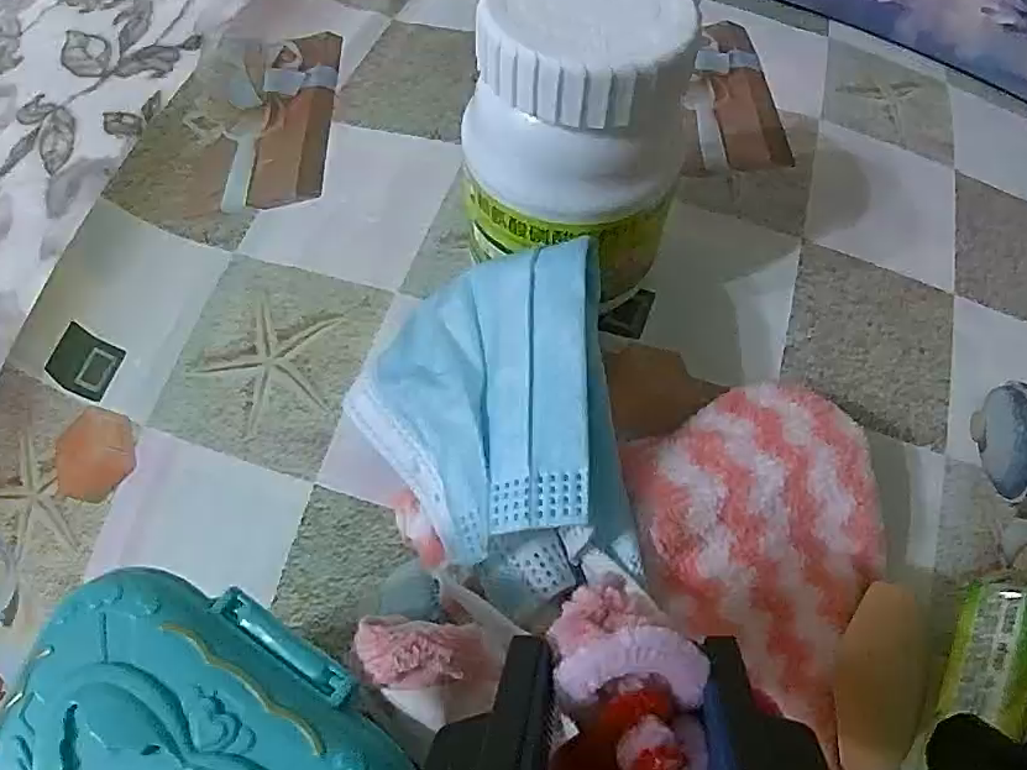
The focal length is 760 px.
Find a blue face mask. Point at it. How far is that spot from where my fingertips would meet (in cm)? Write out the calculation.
Where the fingertips would meet: at (612, 662), depth ≈ 13.1 cm
Blue face mask: at (502, 396), depth ≈ 16.6 cm
Ahead = object depth - fingertip depth = 16.6 - 13.1 = 3.5 cm
Right of the fingertips ≈ -2.4 cm
Down from the fingertips ≈ -5.0 cm
Distance = √(ahead² + right² + down²) = √(3.5² + (-2.4)² + (-5.0)²) = 6.6 cm
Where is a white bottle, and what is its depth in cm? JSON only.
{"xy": [576, 111], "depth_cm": 15.1}
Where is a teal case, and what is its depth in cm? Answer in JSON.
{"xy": [150, 766], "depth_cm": 9.7}
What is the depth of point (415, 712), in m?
0.12
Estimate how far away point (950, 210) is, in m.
0.28
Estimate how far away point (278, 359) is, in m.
0.22
